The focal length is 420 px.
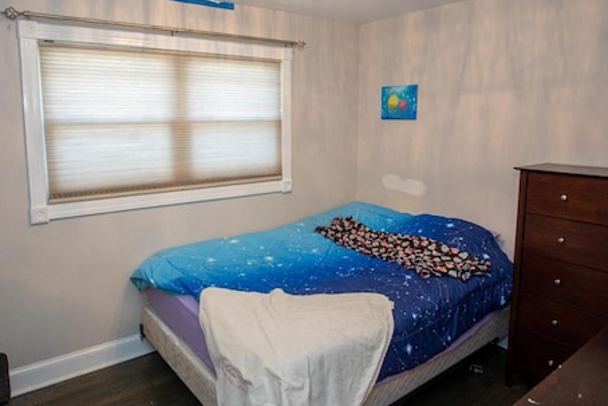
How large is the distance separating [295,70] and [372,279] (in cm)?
184

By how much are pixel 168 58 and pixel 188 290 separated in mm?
1526

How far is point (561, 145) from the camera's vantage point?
270cm

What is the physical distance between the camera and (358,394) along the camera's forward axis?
190 centimetres

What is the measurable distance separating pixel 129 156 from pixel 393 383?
205 centimetres

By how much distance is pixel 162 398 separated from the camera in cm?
249

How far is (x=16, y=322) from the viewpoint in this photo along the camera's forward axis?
2445 millimetres

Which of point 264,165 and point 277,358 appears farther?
point 264,165

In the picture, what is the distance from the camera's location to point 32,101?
231 cm

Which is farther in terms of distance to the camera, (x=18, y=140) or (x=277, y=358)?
(x=18, y=140)

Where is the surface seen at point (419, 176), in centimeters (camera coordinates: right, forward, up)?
(93, 349, 22)

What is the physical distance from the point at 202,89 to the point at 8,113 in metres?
1.19

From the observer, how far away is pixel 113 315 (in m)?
2.79

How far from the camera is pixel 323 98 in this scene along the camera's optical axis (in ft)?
11.9

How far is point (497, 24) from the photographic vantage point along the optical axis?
2.87m

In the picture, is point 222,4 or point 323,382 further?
point 222,4

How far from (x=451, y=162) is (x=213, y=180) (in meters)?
1.80

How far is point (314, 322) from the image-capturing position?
193 cm

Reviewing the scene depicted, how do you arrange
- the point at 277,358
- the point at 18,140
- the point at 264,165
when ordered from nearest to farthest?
the point at 277,358
the point at 18,140
the point at 264,165

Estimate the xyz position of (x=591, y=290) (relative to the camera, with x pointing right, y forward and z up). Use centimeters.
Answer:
(146, 227, -44)

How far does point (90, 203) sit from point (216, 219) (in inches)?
35.5

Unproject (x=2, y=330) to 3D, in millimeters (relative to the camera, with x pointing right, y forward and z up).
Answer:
(-1745, 2413, -731)

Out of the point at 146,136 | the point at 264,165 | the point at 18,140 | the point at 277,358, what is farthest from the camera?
the point at 264,165
